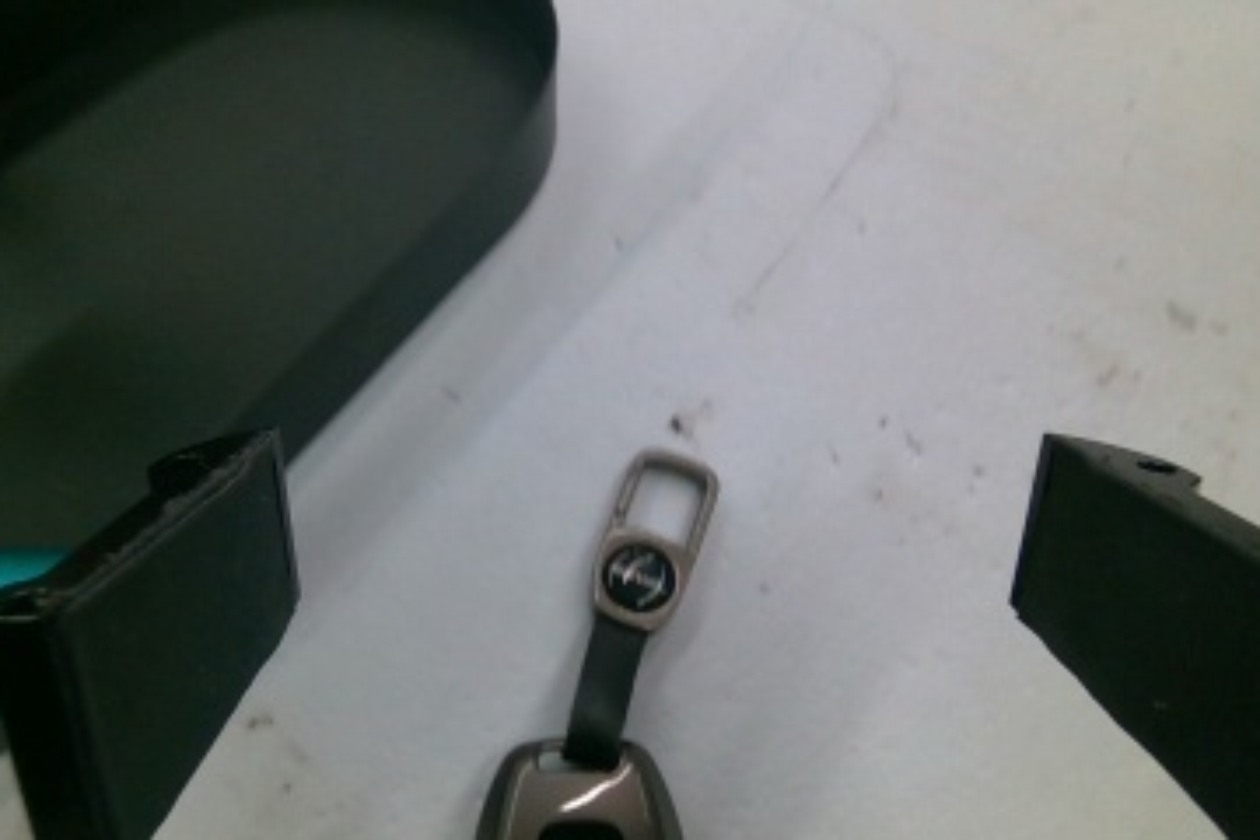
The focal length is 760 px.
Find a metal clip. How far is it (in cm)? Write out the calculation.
Pixel: (642, 568)
Edges: (611, 525), (694, 555)
Span in the image = √((694 − 611)² + (555 − 525)²) = 88 px
Actual span ≈ 1.9 cm
Depth = focal length × actual span ÷ span in the image = 760 × 1.9 ÷ 88 = 16.4 cm
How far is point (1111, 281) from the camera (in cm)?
21.4
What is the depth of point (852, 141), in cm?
23.5
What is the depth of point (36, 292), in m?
0.20
